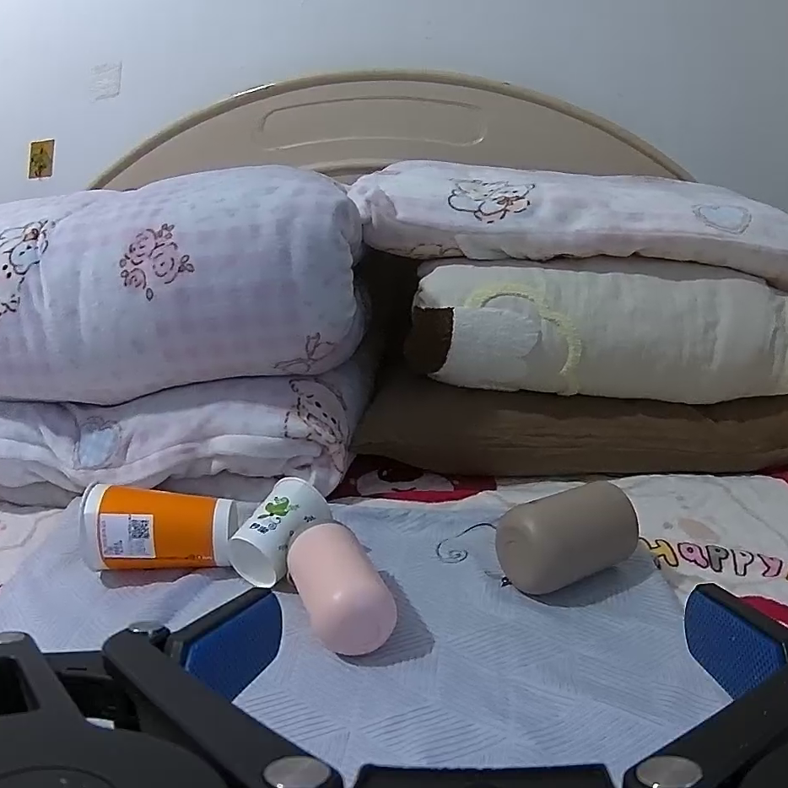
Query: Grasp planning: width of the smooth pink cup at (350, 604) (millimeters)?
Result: 59 mm
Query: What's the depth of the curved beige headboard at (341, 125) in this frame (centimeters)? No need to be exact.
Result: 100 cm
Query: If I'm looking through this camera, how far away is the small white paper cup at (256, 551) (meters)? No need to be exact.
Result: 0.49 m
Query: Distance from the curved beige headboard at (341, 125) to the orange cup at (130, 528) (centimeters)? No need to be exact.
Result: 84 cm
